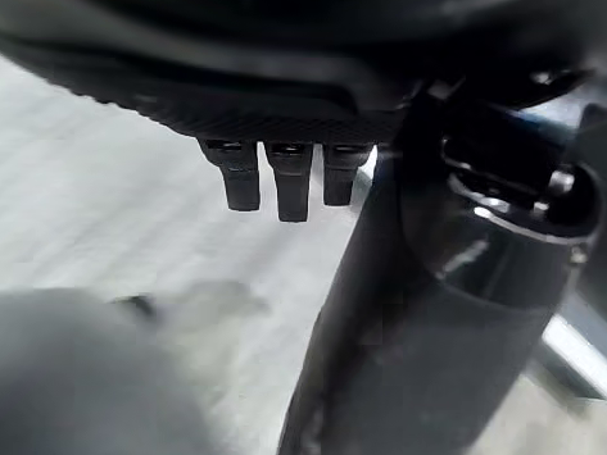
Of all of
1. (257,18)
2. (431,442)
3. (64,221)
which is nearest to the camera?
(257,18)

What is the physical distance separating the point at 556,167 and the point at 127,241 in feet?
1.973

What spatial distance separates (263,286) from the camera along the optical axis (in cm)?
61.2

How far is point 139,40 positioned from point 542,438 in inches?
32.86

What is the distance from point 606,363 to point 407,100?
69.0 cm

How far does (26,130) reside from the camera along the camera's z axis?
1.936 ft

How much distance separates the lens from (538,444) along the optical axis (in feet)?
2.112

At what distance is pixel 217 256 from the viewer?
1.994 feet

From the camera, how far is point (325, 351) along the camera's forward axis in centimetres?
7.7

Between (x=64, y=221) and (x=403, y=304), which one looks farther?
(x=64, y=221)

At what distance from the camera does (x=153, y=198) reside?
0.608 meters

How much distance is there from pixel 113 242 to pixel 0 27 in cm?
57.8

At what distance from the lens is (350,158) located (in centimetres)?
11.9

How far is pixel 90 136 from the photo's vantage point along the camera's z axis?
0.610 meters

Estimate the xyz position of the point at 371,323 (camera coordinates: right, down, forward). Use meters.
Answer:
(0.012, 0.016, 0.066)

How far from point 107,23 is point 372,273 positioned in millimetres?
51

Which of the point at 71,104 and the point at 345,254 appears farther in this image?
the point at 71,104

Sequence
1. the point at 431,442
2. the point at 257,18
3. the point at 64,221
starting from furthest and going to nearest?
1. the point at 64,221
2. the point at 431,442
3. the point at 257,18

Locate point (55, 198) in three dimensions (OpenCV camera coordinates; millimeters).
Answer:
(-344, -42, 578)

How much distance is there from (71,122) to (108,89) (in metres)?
0.644

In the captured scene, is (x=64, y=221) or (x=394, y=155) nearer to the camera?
(x=394, y=155)

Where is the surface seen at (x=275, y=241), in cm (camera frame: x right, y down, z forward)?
(-4.4, 2.2, 63.5)

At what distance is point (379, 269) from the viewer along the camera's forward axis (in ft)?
0.213
